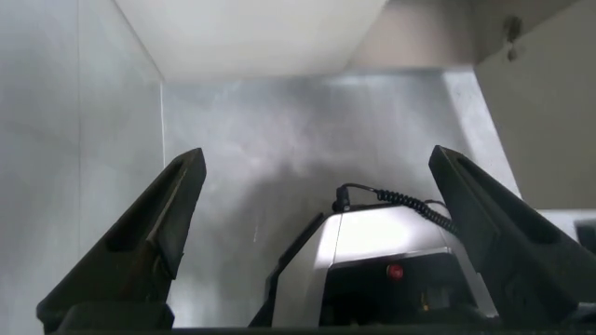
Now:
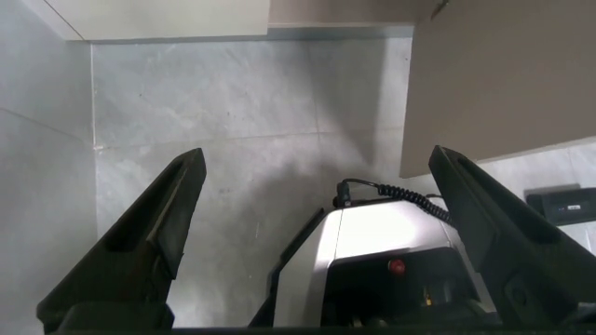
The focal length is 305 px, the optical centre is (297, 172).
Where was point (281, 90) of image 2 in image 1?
[343, 127]
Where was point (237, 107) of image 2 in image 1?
[302, 144]
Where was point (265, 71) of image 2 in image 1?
[328, 108]
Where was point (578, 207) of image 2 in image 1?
out of view
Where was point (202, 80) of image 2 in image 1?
[268, 117]
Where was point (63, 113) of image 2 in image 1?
[149, 156]
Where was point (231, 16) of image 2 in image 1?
[314, 64]
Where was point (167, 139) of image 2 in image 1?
[236, 176]
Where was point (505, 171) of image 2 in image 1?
hidden
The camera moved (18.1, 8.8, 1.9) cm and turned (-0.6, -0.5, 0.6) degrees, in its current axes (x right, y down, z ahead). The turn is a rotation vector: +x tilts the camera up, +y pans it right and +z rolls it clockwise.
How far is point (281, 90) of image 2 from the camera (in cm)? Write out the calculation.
Same point in image 1: (343, 127)
Lens distortion: small
Without the rotation = (343, 127) rotated by (0.6, 0.5, -0.6) degrees = (345, 123)
Shift in x = 345 − 281 = 64 px
Pixels from centre = 345 − 297 = 48 px
Depth = (focal length × move right − pixels from centre × move ahead) / shift = (305 × 18.1 − 48 × 1.9) / 64 = (5520.5 − 91.2) / 64 = 5429.3 / 64 = 84.8 cm
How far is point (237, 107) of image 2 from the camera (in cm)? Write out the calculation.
Same point in image 1: (302, 144)
Lens distortion: small
Without the rotation = (302, 144) rotated by (0.6, 0.5, -0.6) degrees = (304, 141)
Shift in x = 304 − 237 = 67 px
Pixels from centre = 304 − 297 = 7 px
Depth = (focal length × move right − pixels from centre × move ahead) / shift = (305 × 18.1 − 7 × 1.9) / 67 = (5520.5 − 13.3) / 67 = 5507.2 / 67 = 82.2 cm
